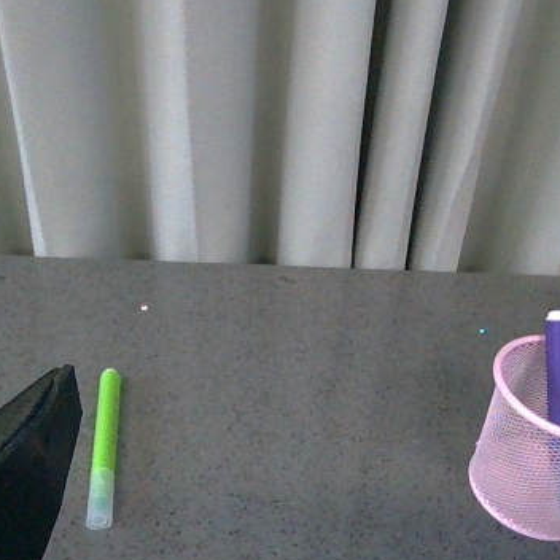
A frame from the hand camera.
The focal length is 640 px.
Could you estimate how far the purple pen is from the fingertips of the gripper, in metres? Just the number.
Answer: 0.338
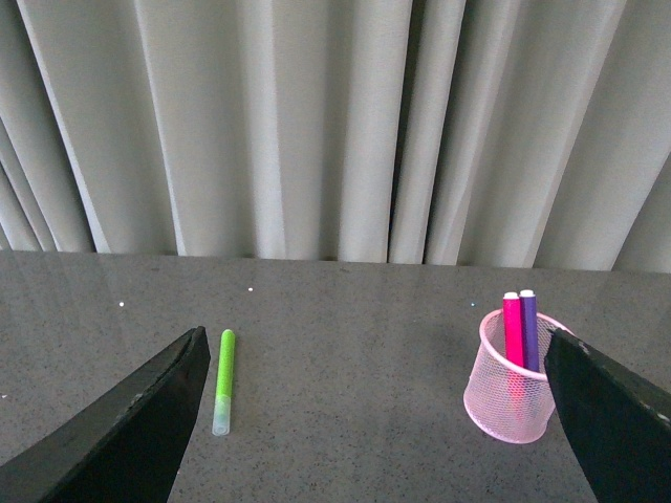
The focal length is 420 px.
Could you estimate how far the purple pen is from the fingertips of the gripper, in metres? Just the number.
Answer: 0.313
